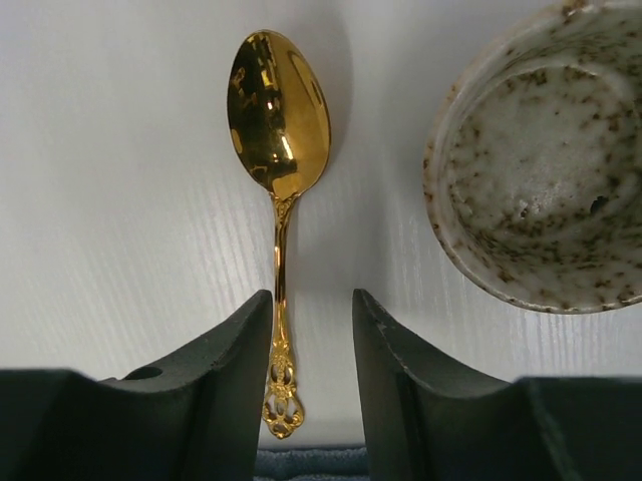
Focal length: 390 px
What's the camera depth reading for the surface at column 16, row 230?
A. 82.3 centimeters B. 37.6 centimeters C. 17.2 centimeters
Answer:
C.
Tell me the distance between the camera and the surface at column 534, row 127.
A. 5.8 centimeters B. 11.6 centimeters
Answer:
B.
Which lies at a shorter distance from the camera: the surface at column 388, row 229 or the surface at column 531, row 23?
A. the surface at column 531, row 23 B. the surface at column 388, row 229
Answer:
A.
Tell me the distance from the viewpoint to the surface at column 93, row 369.
A. 18.9 centimeters B. 10.2 centimeters
Answer:
A.
Would the surface at column 80, row 444 be more than 5 centimeters from the camera in this shot?
A. No B. Yes
Answer:
A.
camera to the surface at column 137, row 361 distance pls
A. 8.9 centimeters B. 4.4 centimeters C. 18.1 centimeters
Answer:
C.
